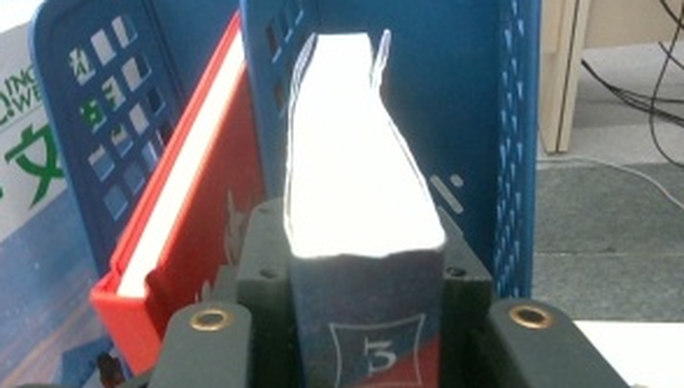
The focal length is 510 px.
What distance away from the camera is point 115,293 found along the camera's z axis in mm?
84

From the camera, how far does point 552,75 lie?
5.027 ft

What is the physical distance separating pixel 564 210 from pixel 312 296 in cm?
147.6

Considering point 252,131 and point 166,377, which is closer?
point 166,377

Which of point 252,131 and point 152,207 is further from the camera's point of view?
point 252,131

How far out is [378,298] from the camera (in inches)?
2.68

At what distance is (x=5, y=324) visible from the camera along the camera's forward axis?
0.211 metres

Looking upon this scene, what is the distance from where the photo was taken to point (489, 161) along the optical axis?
0.269 m

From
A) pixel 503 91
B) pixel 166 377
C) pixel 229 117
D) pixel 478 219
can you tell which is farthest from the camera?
pixel 478 219

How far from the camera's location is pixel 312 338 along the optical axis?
7.0 centimetres

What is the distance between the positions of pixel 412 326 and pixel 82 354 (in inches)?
9.38

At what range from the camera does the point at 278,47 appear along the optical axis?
184 millimetres

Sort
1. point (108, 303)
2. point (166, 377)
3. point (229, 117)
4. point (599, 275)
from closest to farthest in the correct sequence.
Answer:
1. point (166, 377)
2. point (108, 303)
3. point (229, 117)
4. point (599, 275)

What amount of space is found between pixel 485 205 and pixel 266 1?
0.561ft

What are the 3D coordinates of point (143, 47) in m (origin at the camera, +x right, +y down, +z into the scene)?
(-0.095, -0.070, 0.235)

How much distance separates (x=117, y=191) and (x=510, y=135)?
166 millimetres

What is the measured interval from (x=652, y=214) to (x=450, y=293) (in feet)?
4.904

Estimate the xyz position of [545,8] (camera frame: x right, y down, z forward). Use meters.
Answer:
(0.526, -0.484, 1.372)

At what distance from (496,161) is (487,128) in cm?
1.9

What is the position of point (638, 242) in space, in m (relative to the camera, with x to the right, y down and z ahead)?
(0.719, 0.120, 1.291)

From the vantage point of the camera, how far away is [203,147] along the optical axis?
0.123 metres

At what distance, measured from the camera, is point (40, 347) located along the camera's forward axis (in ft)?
0.745

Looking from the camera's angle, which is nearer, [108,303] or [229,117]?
[108,303]
